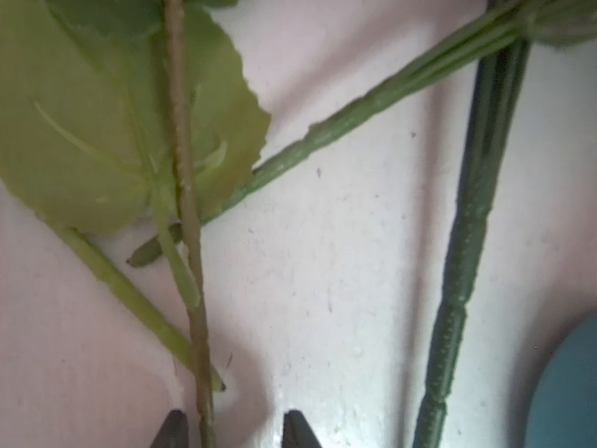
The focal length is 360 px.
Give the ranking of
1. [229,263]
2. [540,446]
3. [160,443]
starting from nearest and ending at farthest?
[160,443], [229,263], [540,446]

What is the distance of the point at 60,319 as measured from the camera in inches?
3.28

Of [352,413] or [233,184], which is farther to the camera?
[352,413]

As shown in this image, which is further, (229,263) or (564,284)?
(564,284)

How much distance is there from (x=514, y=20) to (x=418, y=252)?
0.06 metres

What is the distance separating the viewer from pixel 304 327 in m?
0.11

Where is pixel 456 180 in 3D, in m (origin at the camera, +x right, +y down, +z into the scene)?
(0.050, -0.013, 0.131)

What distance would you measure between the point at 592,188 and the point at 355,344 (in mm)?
106

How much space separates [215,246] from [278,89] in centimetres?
4.7

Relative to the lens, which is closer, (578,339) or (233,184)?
(233,184)

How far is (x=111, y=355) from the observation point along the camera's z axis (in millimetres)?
88

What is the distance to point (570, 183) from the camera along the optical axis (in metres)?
0.15

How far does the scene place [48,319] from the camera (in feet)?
0.27

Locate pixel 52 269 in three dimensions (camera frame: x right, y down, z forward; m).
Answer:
(-0.063, 0.011, 0.083)

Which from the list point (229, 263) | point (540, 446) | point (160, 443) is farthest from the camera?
point (540, 446)

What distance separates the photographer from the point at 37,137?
0.228 feet

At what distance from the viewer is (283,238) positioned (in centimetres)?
10.8

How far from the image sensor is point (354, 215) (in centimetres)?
11.6

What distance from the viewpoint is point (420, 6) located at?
0.420 ft

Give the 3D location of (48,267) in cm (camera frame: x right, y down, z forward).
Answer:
(-6.4, 1.0, 8.3)

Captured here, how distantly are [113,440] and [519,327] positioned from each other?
0.14 m

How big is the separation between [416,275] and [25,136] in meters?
0.12

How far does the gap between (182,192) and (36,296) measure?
1.81 inches
